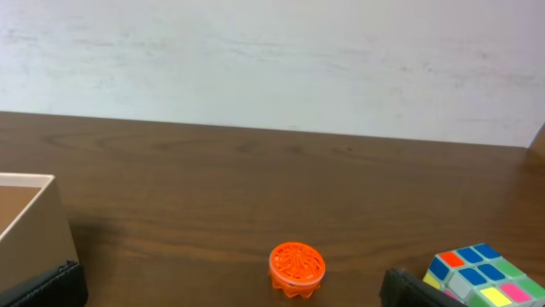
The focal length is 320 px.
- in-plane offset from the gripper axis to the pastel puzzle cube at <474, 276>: 7.5 in right, then 4.1 in down
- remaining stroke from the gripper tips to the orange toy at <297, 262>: 6.4 in
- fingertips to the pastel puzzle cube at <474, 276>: 9.8 in
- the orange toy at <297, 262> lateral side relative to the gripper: Right
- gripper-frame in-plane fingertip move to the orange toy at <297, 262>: 2.4 in right, then 5.0 in down
